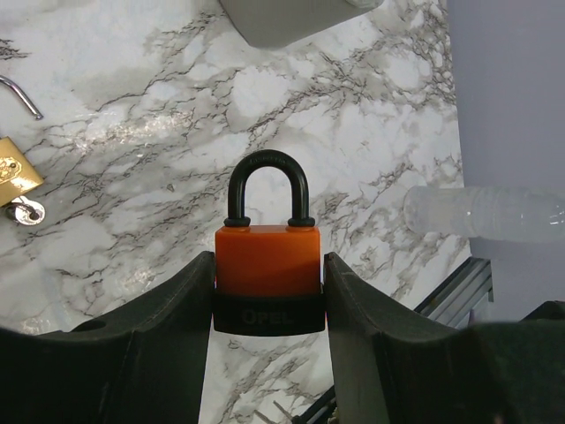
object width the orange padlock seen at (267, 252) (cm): 4
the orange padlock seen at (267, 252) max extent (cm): 7
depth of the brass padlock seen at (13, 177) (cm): 20
